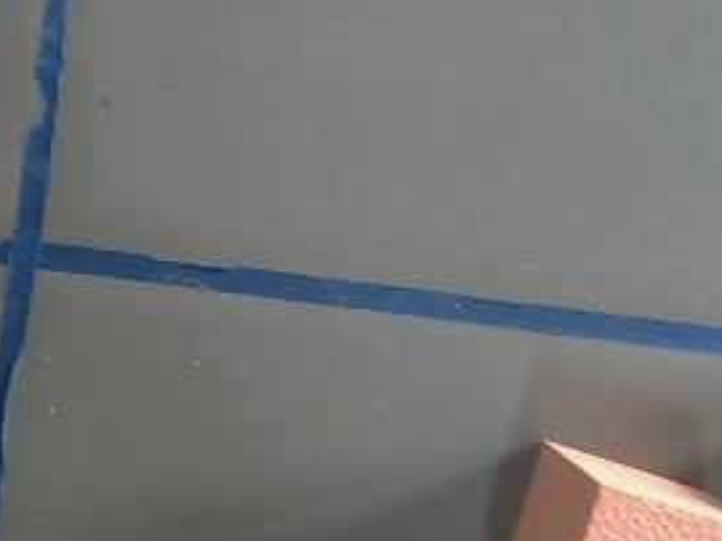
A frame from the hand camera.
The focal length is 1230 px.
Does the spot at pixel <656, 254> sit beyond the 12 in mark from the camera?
yep
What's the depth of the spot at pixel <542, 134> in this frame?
44.9 cm
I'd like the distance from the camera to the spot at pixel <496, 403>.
45.3 cm
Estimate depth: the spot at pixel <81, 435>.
43.3 cm
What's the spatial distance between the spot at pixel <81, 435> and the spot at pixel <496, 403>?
14.7 cm
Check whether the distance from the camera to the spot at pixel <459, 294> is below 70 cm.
yep
